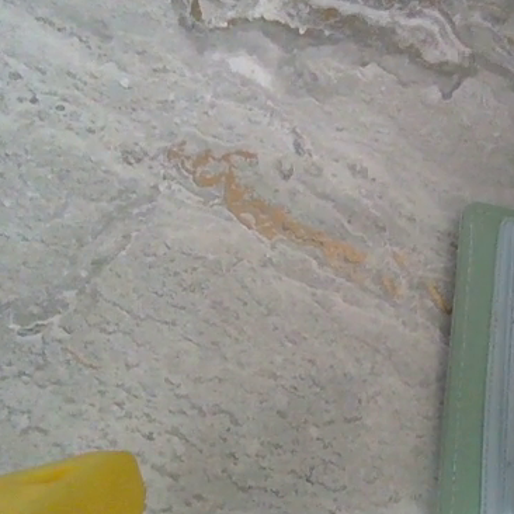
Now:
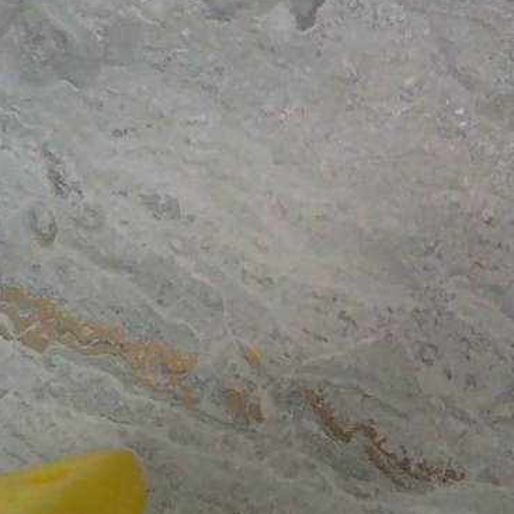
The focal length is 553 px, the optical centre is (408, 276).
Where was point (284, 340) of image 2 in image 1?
[418, 253]
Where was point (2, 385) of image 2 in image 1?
[240, 255]
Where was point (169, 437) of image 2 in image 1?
[342, 299]
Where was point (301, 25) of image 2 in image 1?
[444, 98]
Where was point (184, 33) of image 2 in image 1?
[382, 88]
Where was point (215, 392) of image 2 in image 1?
[374, 276]
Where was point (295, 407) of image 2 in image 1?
[420, 291]
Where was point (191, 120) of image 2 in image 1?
[380, 130]
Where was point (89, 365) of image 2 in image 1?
[299, 251]
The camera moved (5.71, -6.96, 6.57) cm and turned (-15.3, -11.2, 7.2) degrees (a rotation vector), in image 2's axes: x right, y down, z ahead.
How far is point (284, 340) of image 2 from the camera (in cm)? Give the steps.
In image 1: (418, 253)
Lens distortion: small
Without the rotation = (418, 253) rotated by (15.3, 11.2, -7.2) degrees = (519, 89)
Shift in y = 89 - 340 = -251 px
Pixels from centre = 89 - 276 = -187 px
Depth = (focal length · move down - pixels from centre · move ahead) / shift = (553 · (-6.96) - (-187) · 6.57) / (-251) = (-3848.88 - (-1228.59)) / (-251) = -2620.29 / (-251) = 10.4 cm
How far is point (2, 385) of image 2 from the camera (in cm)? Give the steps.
In image 1: (240, 255)
Lens distortion: too large to triangulate
Estimated depth ≈ 10.6 cm
